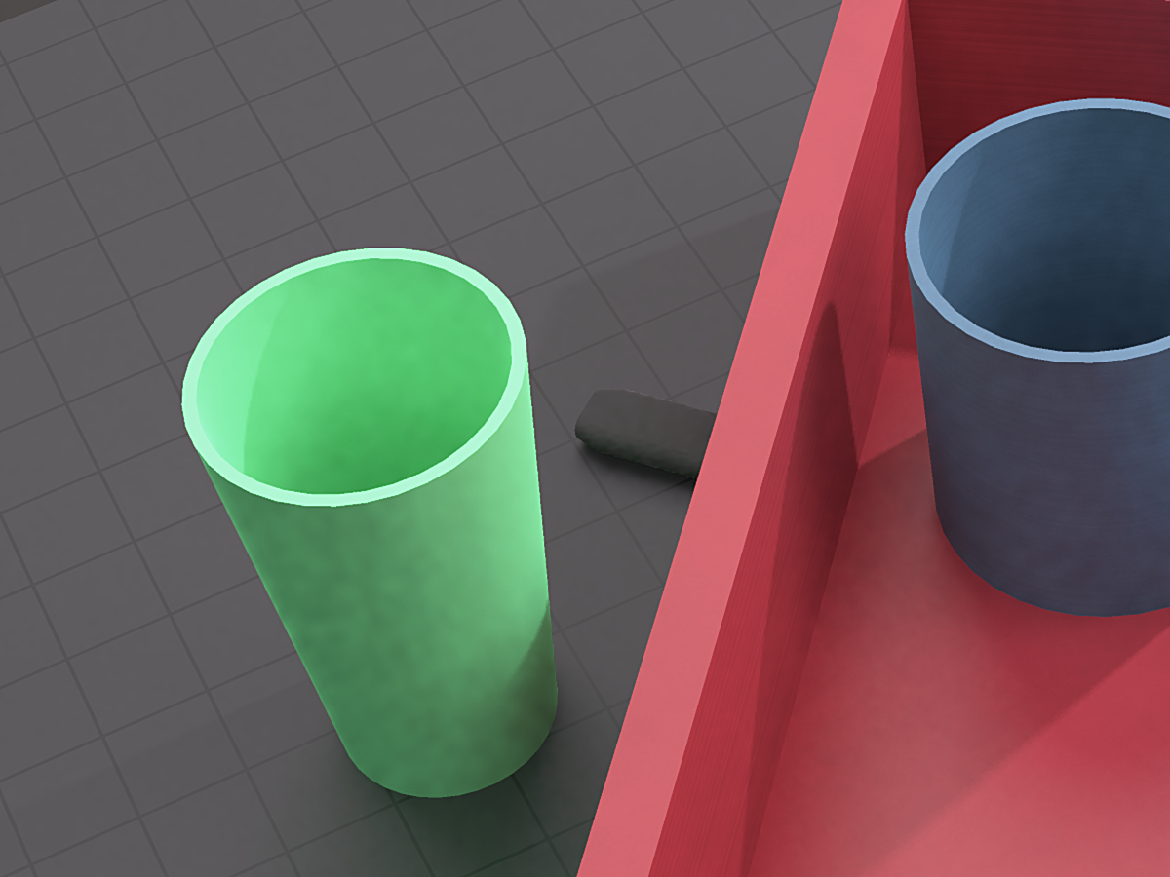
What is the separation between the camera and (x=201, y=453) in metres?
0.752

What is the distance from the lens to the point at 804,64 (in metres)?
0.971

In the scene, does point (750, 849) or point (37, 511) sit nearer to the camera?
point (750, 849)

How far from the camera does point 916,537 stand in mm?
854

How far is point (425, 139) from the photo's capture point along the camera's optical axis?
973mm

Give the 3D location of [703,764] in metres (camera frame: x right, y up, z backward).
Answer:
(0.024, -0.066, -0.749)

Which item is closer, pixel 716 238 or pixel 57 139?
pixel 716 238

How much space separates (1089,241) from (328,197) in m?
0.216

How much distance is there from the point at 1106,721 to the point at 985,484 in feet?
0.191

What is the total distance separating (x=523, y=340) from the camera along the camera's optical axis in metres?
0.760

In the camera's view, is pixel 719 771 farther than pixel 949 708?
No

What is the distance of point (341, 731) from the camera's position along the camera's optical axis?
2.702ft

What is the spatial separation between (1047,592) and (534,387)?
0.485ft

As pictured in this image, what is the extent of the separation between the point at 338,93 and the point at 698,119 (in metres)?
0.100

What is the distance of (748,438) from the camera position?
785mm

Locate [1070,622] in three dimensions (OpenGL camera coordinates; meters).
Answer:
(0.109, -0.041, -0.831)

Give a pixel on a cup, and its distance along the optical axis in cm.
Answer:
[412, 557], 75.4 cm

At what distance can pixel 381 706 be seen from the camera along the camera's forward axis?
31.45 inches
